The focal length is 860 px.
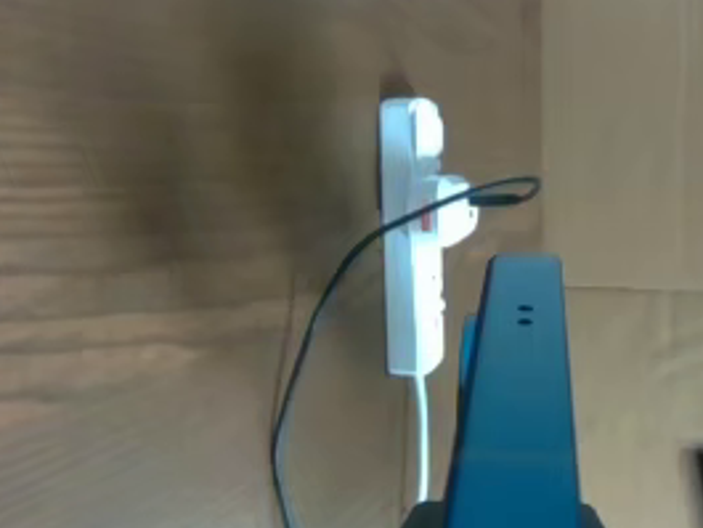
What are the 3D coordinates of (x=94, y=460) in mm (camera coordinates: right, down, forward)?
(-107, 84, 398)

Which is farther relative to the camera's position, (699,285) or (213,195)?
(699,285)

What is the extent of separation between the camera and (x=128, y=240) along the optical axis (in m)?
0.412

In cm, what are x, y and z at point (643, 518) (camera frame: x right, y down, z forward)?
(34.2, 30.0, 97.4)

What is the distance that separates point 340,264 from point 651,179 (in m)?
0.505

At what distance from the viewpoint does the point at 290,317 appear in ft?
1.752

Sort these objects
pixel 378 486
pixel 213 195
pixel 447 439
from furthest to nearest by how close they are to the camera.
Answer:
pixel 447 439 > pixel 378 486 > pixel 213 195

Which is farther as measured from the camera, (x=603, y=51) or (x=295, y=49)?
(x=603, y=51)

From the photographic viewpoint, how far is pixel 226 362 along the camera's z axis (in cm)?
47.9

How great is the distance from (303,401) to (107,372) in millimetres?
169

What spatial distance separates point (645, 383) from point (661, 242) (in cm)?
16.5

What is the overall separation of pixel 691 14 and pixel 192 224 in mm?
693

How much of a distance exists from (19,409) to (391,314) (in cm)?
32.1

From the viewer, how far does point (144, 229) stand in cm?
42.0

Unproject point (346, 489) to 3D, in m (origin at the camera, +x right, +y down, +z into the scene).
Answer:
(-0.001, 0.153, 0.602)

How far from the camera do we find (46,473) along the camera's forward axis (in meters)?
0.377

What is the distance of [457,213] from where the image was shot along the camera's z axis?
0.616 m

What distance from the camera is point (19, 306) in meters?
0.362

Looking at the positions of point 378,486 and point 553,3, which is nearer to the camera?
point 378,486

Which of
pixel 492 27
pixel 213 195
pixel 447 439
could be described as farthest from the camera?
pixel 492 27

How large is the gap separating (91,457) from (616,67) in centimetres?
75.9

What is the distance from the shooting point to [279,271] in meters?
0.524

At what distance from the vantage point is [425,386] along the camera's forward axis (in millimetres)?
718
